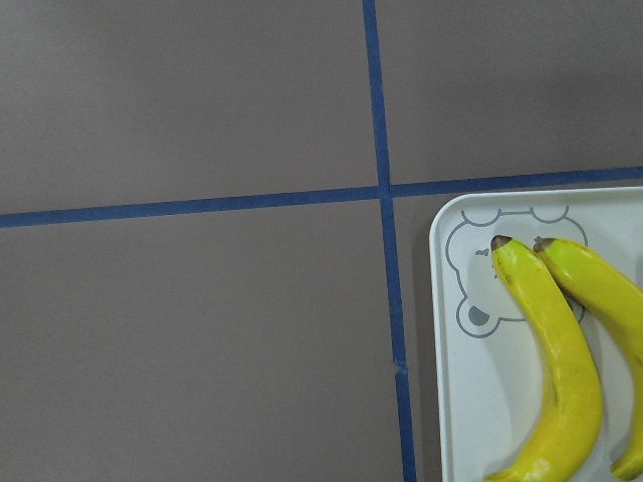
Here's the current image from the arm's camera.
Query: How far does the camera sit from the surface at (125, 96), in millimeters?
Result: That's 354 millimeters.
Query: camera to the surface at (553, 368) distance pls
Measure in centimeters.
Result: Somewhere near 33.9 centimeters.
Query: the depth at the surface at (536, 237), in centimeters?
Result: Looks like 36.5 centimeters.
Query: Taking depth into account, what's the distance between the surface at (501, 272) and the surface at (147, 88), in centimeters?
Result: Close to 30.0 centimeters.
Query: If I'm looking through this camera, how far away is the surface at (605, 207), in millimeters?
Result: Somewhere near 369 millimeters.
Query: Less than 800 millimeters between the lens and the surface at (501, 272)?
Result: Yes
